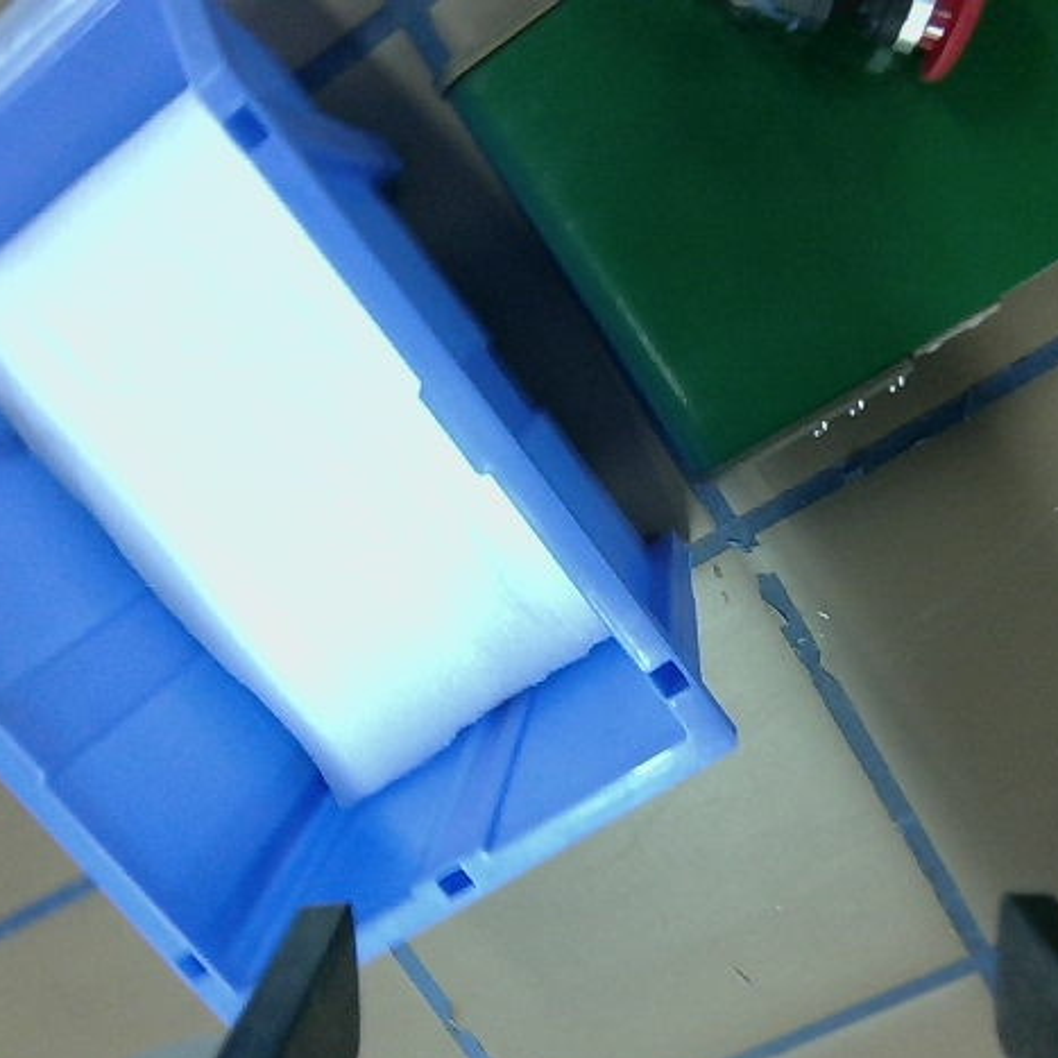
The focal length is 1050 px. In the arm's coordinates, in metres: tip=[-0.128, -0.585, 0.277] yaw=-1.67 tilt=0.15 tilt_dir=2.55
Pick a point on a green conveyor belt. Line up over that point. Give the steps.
Green conveyor belt: pixel (773, 216)
Going straight down, the gripper lands at: (668, 522)
Error right in the image ≈ 0.034 m
Error up in the image ≈ 0.114 m
Image right, in the arm's axes = (cos(yaw), sin(yaw)) = (cos(-1.67), sin(-1.67)) = (-0.099, -0.995)
Image up, in the arm's axes = (-sin(yaw), cos(yaw)) = (0.995, -0.099)
Move = error right · image right + error up · image up = 0.034 · (-0.099, -0.995) + 0.114 · (0.995, -0.099) = (0.110, -0.045) m
Target = tip + move = (-0.128, -0.585) + (0.110, -0.045) = (-0.018, -0.630) m
Distance to move = √(0.110² + (-0.045)²) = 0.119 m
Lined up before the move (within 0.02 m)? 0.119 ≥ 0.02, so no
